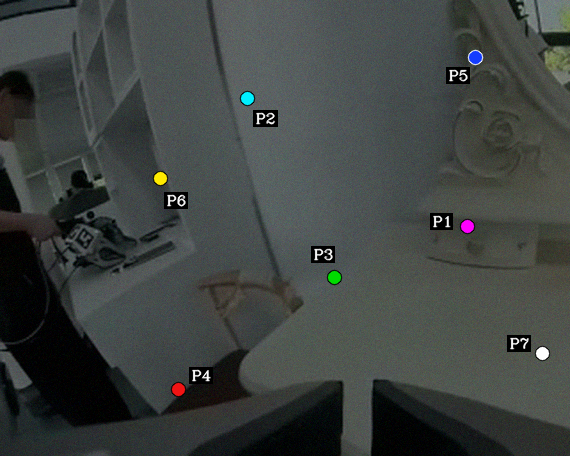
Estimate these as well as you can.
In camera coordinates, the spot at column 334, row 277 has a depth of 453mm.
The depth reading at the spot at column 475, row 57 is 346mm.
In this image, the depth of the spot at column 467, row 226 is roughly 350mm.
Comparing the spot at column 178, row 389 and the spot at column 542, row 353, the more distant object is the spot at column 178, row 389.
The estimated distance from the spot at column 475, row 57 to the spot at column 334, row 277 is 458mm.
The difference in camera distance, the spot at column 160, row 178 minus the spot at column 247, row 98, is 594mm.
